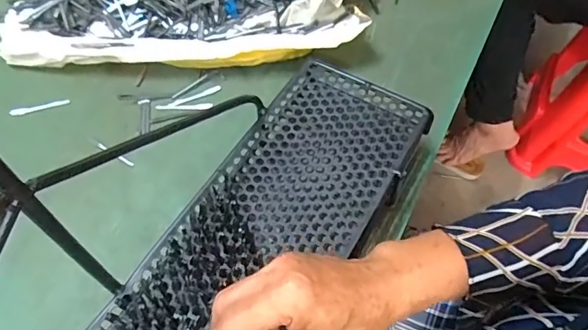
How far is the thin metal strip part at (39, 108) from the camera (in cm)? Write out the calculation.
Opposite edges: (9, 114), (70, 102)
Physical size: about 7.5 cm
Apparent size = sqrt((70 - 9)^2 + (114 - 102)^2) = 62 px
Focal length: about 440 px
Depth = focal length * physical size / apparent size = 440 * 7.5 / 62 = 53.2 cm
